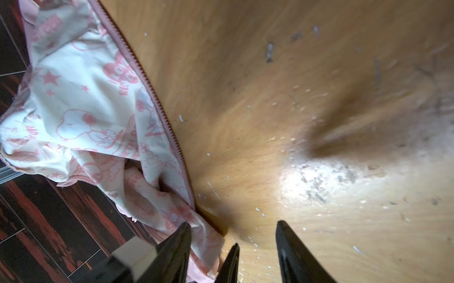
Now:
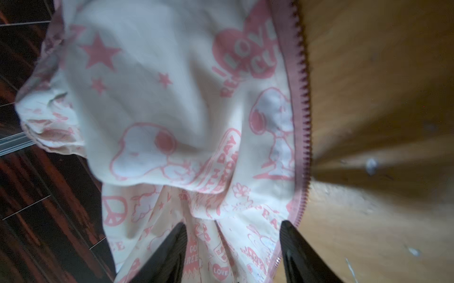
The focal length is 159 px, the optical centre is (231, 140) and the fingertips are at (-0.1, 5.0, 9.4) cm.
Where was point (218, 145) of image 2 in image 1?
[127, 124]
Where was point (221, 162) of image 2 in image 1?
[133, 135]
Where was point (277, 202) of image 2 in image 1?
[165, 150]
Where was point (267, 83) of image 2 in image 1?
[138, 85]
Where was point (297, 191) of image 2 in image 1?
[170, 139]
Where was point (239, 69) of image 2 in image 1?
[120, 79]
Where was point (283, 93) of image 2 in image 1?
[144, 87]
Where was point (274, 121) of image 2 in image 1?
[148, 103]
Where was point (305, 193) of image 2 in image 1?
[175, 140]
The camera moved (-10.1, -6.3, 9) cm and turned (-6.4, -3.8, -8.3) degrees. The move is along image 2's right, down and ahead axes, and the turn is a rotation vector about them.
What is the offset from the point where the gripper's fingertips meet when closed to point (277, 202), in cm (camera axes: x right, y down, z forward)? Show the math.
Match in image 1: (165, 150)
Lens distortion: small
Without the rotation = (165, 150) rotated by (6.4, 3.8, 8.3) degrees = (177, 124)
Parallax in x = 177 − 277 = -100 px
Pixels from centre = 177 − 231 = -54 px
Depth = (focal length × move right − pixels from centre × move ahead) ÷ parallax = (159 × (-10.1) − (-54) × 9) ÷ (-100) = (-1605.9 − (-486)) ÷ (-100) = -1119.9 ÷ (-100) = 11.2 cm
Right of the camera ≈ 3.2 cm
Down from the camera ≈ 4.2 cm
From the fingertips = (right, down, depth) − fingertips = (3.2, 4.2, 11.2) − (-0.1, 5.0, 9.4) = (3.3, -0.8, 1.8) cm
Between the fingers? no
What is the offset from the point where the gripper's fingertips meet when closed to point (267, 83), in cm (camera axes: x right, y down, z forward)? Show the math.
Match in image 1: (138, 85)
Lens distortion: small
Without the rotation = (138, 85) rotated by (6.4, 3.8, 8.3) degrees = (158, 54)
Parallax in x = 158 − 267 = -109 px
Pixels from centre = 158 − 231 = -73 px
Depth = (focal length × move right − pixels from centre × move ahead) ÷ parallax = (159 × (-10.1) − (-73) × 9) ÷ (-109) = (-1605.9 − (-657)) ÷ (-109) = -948.9 ÷ (-109) = 8.7 cm
Right of the camera ≈ 2.0 cm
Down from the camera ≈ -2.9 cm
From the fingertips = (right, down, depth) − fingertips = (2.0, -2.9, 8.7) − (-0.1, 5.0, 9.4) = (2.1, -7.9, -0.7) cm
Between the fingers? no
